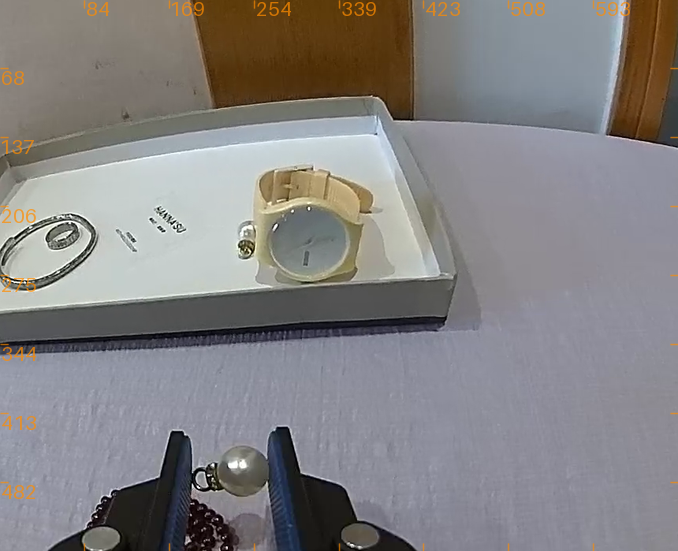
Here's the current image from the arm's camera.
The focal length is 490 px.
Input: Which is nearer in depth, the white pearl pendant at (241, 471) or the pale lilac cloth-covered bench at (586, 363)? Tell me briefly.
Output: The white pearl pendant, I think.
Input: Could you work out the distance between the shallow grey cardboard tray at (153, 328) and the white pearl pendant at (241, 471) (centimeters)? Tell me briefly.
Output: 10.6 cm
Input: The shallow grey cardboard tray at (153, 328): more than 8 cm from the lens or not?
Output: Yes
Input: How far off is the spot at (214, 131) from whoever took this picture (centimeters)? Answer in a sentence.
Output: It's about 33.3 cm away.
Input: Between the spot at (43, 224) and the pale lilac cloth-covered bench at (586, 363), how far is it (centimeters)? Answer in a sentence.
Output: My estimate is 32.5 cm.
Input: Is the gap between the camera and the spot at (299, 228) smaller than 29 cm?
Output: Yes
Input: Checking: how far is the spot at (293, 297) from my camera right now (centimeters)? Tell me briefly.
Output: Depth: 19.4 cm.
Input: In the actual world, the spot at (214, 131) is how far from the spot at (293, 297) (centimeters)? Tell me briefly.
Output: ~19.3 cm
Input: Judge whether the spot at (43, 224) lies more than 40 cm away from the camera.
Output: No
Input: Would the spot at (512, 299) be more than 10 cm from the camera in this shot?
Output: Yes
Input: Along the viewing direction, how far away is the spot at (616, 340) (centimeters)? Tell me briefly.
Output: 20.7 cm or so.
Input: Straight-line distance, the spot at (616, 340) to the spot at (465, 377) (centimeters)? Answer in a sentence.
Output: My estimate is 8.5 cm.
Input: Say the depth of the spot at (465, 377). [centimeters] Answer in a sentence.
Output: I'd estimate 19.3 cm.
